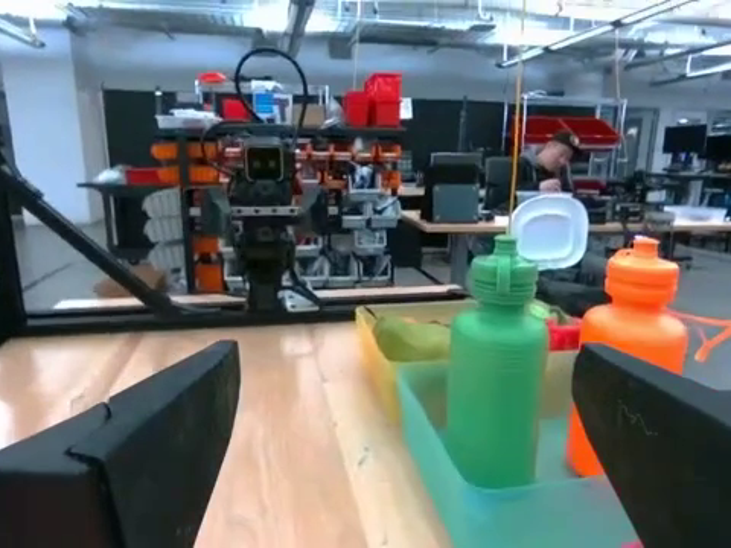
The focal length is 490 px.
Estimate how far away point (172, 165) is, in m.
2.548
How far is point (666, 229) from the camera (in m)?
2.404
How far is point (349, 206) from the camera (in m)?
2.323
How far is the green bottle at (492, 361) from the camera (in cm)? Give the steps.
Physical size ≈ 6.8 cm
Endpoints: (449, 359), (545, 365)
Size in pixels = sqrt((545 - 449)^2 + (365 - 359)^2) = 96 px
Distance from the camera = focal length * physical size / size in pixels = 490 * 6.8 / 96 = 34.7 cm
